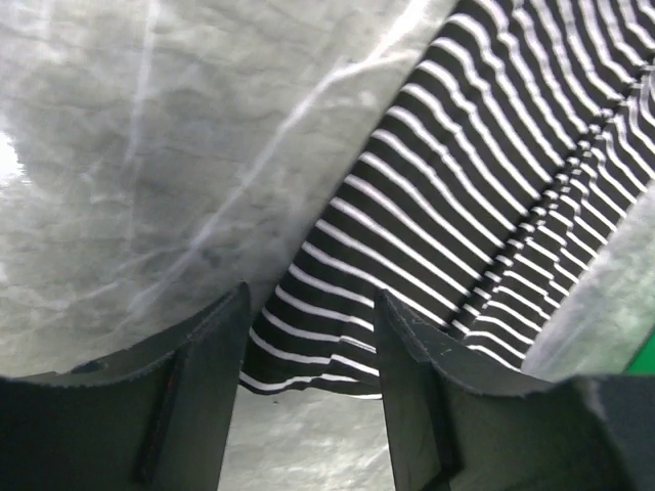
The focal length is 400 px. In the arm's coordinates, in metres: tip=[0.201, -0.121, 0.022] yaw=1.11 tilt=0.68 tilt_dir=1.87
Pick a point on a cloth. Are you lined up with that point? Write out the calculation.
Cloth: at (504, 166)
Going straight down, the gripper lands at: (298, 283)
Error right in the image ≈ 0.103 m
Error up in the image ≈ 0.037 m
Image right, in the arm's axes = (cos(yaw), sin(yaw)) = (cos(1.11), sin(1.11)) = (0.445, 0.896)
Image up, in the arm's axes = (-sin(yaw), cos(yaw)) = (-0.896, 0.445)
Move = error right · image right + error up · image up = 0.103 · (0.445, 0.896) + 0.037 · (-0.896, 0.445) = (0.013, 0.109) m
Target = tip + move = (0.201, -0.121) + (0.013, 0.109) = (0.214, -0.012) m
Distance to move = √(0.013² + 0.109²) = 0.110 m
Lined up (within 0.02 m)? 0.110 ≥ 0.02, so no
